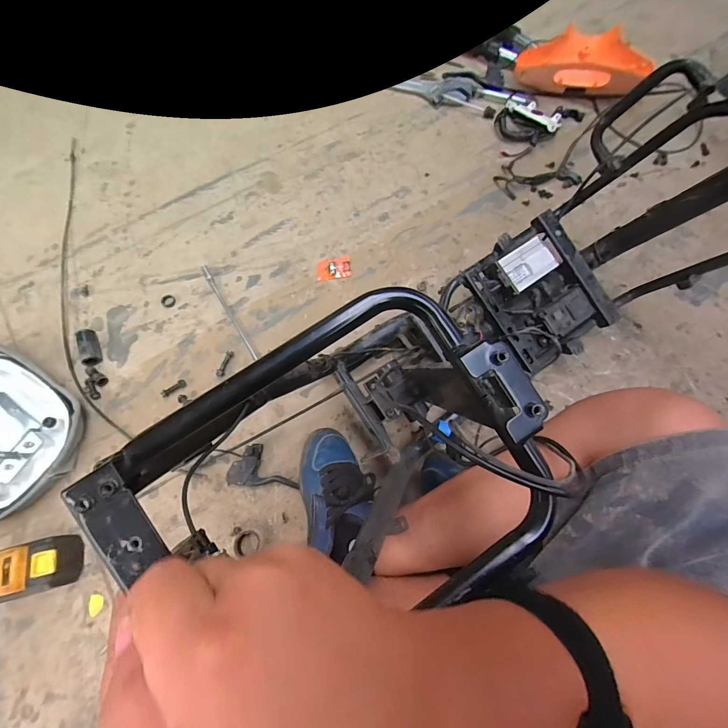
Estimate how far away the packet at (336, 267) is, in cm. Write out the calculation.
Edge pixels: (316, 272), (351, 267)
Real size ≈ 7.9 cm
Apparent size = √((351 - 316)² + (272 - 267)²) = 35 px
Focal length ≈ 360 px
Depth = focal length · real size / apparent size = 360 · 7.9 / 35 = 81.3 cm
